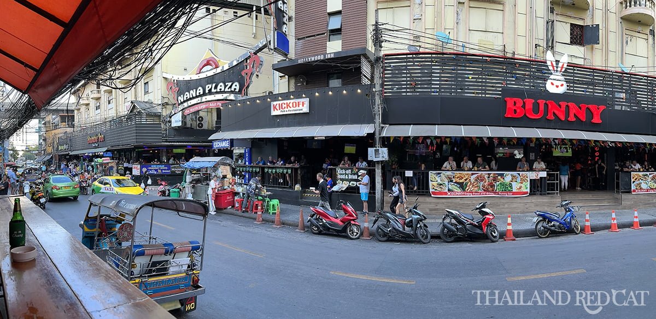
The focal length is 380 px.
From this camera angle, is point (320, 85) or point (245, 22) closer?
point (320, 85)

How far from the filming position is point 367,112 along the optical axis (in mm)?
17656

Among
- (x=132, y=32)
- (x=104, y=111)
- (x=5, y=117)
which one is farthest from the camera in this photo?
(x=104, y=111)

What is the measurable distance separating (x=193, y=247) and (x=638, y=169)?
2146 cm

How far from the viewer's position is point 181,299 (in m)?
5.41

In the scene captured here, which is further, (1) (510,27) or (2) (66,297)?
(1) (510,27)

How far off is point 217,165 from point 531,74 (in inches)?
635

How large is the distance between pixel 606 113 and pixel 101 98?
58.8m

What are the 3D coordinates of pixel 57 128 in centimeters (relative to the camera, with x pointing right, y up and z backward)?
(-4518, 515, -6259)

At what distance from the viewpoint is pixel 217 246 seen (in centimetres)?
1027

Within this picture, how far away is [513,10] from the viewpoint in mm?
19172

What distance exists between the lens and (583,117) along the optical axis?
17828 mm

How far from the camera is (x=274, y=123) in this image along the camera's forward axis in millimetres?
21047

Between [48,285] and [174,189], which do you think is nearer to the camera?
[48,285]

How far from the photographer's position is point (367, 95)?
17562 mm

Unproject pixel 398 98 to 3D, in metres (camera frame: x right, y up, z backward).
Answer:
(3.17, 2.75, -16.80)

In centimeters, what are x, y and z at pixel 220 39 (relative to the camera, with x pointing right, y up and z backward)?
(-986, 1106, -3444)

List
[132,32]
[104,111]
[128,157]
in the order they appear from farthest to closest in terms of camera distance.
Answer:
[104,111] > [128,157] > [132,32]

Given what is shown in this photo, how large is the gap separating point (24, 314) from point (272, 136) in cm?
1731

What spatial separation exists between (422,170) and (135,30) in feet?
43.6

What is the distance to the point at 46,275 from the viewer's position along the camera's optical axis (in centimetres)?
312

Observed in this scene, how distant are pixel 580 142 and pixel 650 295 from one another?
14.3m

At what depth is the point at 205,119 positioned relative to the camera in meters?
35.4
